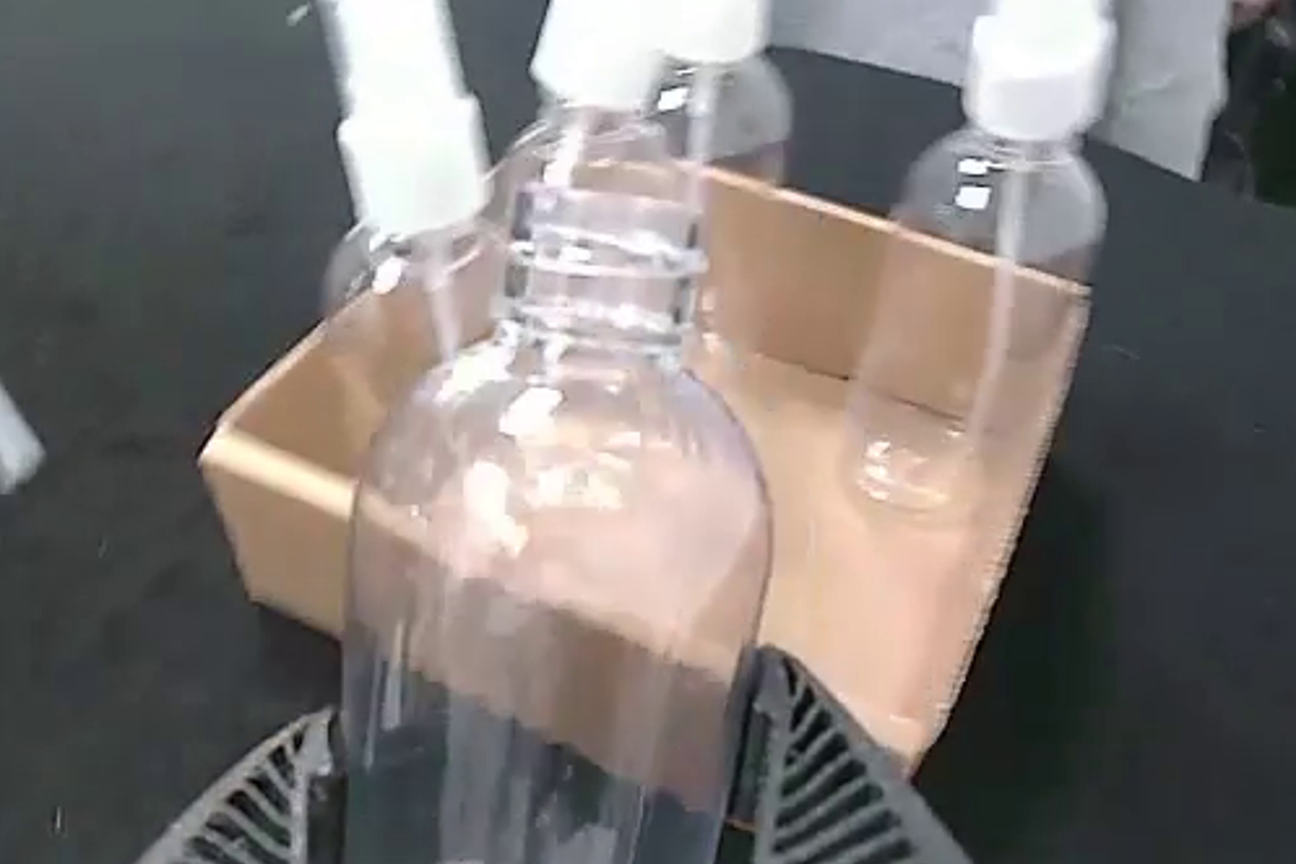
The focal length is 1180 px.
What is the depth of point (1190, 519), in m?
0.298
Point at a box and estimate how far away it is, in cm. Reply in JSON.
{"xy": [878, 599], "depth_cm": 28.2}
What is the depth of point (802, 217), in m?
0.301
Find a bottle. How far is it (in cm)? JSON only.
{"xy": [1005, 191], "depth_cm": 24.1}
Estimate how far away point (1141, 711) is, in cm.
26.3
